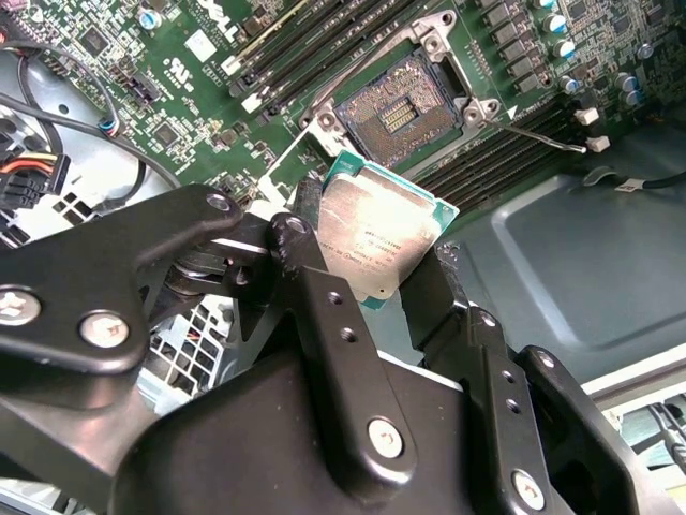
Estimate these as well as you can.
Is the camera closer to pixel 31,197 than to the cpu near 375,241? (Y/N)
N
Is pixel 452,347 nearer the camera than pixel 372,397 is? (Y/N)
N
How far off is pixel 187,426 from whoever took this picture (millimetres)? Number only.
59
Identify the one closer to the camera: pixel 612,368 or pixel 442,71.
pixel 612,368
